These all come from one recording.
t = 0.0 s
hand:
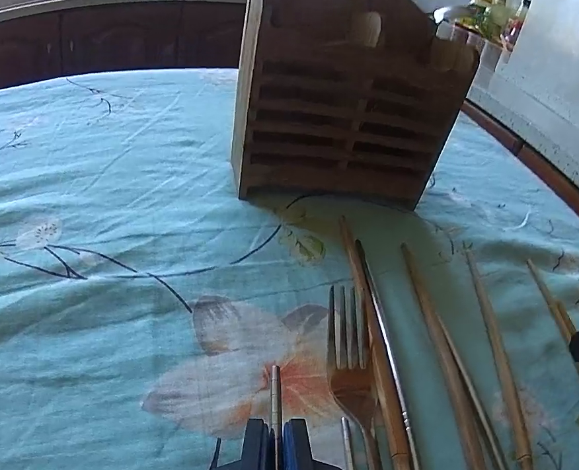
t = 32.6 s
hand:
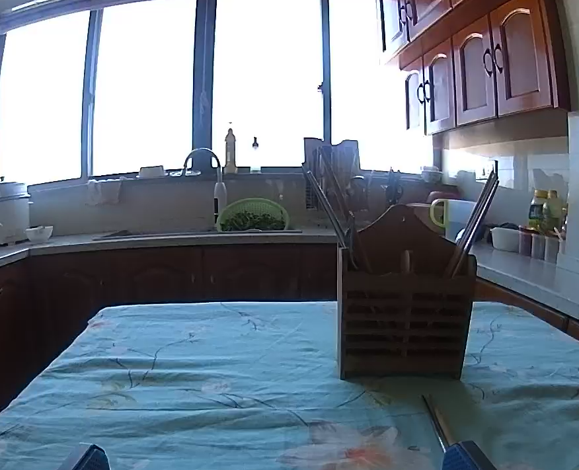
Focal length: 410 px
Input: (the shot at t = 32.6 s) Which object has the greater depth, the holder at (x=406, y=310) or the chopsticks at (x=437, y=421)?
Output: I think the holder.
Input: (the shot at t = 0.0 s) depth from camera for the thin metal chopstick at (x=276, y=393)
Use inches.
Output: 6.7 inches from the camera.
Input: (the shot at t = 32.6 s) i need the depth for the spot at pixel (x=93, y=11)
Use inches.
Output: 78.9 inches, roughly.
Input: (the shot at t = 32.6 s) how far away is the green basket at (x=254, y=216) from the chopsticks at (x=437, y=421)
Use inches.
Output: 61.3 inches
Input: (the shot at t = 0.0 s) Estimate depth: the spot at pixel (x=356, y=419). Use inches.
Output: 6.6 inches from the camera.
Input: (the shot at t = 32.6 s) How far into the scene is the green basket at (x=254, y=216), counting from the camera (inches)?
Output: Roughly 72.9 inches from the viewpoint.
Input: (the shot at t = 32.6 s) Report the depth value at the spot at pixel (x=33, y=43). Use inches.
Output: Roughly 77.9 inches from the viewpoint.
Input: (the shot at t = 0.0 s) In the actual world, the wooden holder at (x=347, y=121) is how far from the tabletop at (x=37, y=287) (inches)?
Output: I'd say 8.2 inches.
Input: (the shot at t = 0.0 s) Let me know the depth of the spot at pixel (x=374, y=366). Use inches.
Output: Around 7.6 inches.
